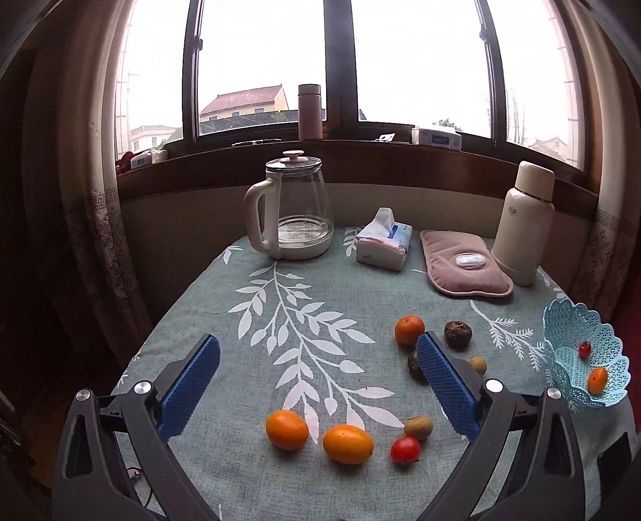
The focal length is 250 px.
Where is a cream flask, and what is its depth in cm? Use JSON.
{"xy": [523, 228], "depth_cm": 35.2}
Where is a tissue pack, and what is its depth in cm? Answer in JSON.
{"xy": [384, 240], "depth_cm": 44.6}
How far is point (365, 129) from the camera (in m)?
0.67
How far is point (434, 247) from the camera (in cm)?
47.5
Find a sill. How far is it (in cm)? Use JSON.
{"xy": [400, 150], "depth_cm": 56.2}
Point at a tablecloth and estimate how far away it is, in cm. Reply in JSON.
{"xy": [224, 320], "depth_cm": 32.9}
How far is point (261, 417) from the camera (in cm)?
21.1
